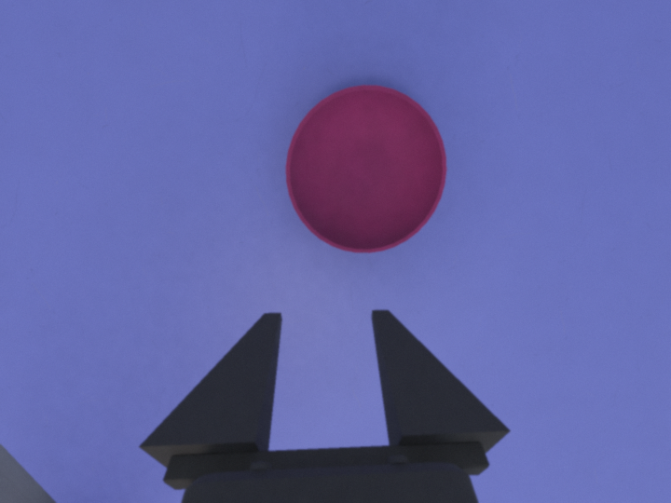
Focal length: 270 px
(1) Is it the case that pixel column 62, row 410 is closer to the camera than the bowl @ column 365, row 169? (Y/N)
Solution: N
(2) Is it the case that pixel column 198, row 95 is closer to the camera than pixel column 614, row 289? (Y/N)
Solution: Y
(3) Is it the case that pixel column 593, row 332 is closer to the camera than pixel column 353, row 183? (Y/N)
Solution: N
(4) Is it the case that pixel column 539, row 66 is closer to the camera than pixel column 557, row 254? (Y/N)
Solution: Y
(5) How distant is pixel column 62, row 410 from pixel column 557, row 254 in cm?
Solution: 48.9
